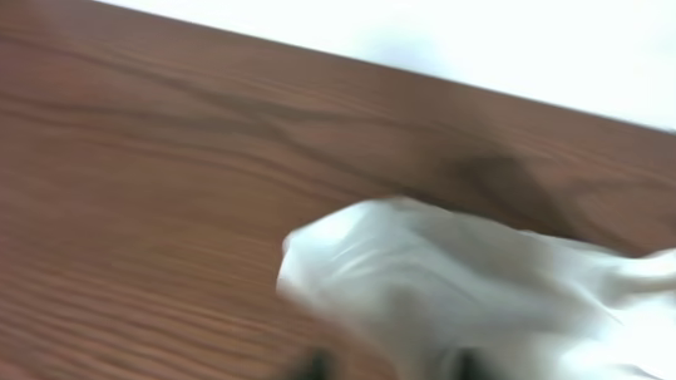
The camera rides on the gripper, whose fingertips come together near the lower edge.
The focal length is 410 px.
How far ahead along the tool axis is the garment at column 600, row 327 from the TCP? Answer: 0.172m
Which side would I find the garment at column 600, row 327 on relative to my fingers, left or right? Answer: Right
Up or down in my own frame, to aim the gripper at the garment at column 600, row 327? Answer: Down
